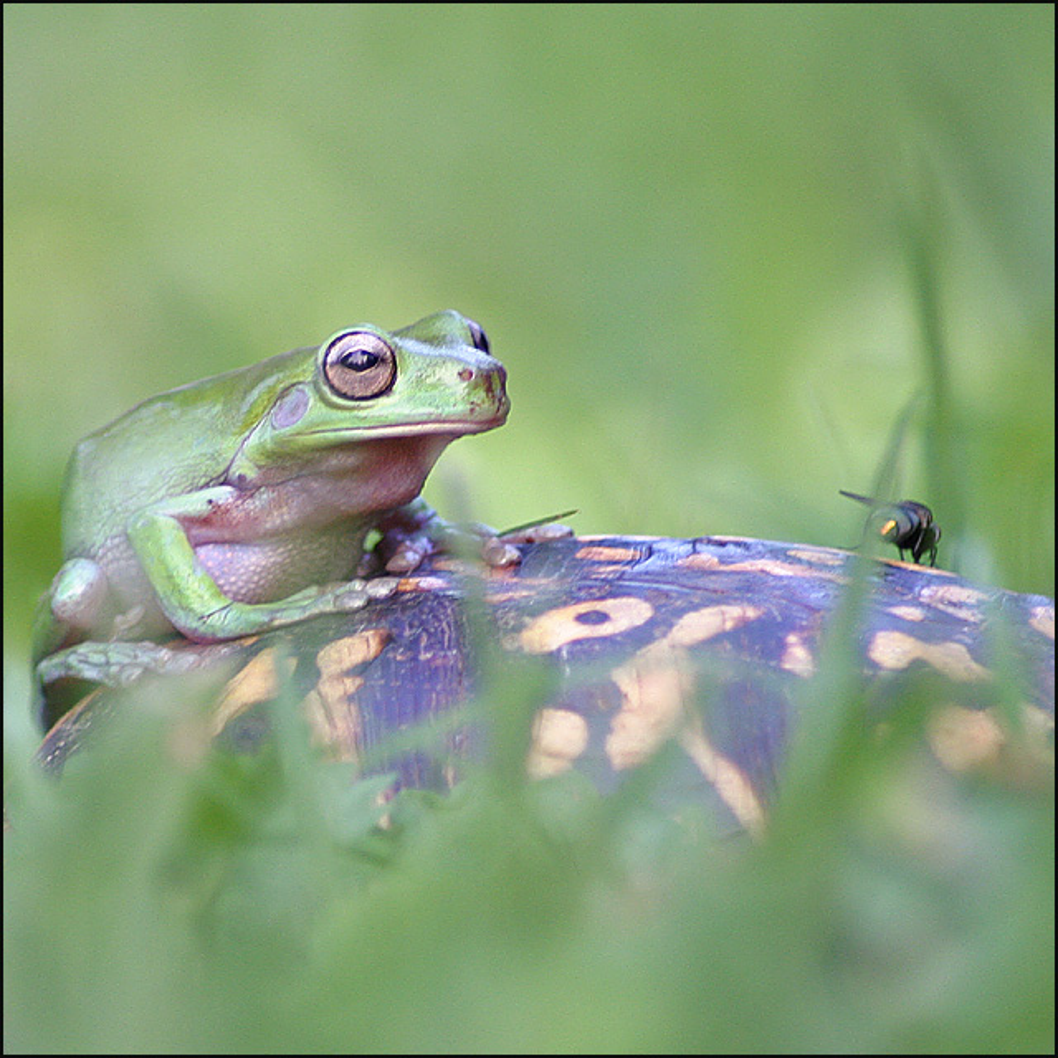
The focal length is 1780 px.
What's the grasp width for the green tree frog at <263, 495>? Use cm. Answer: 3.6 cm.
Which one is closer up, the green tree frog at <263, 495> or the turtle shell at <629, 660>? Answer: The turtle shell.
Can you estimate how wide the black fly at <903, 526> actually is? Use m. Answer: 0.006 m.
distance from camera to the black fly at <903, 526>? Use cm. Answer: 23.6 cm.
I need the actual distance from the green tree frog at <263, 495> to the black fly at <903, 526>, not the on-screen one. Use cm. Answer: 8.7 cm.
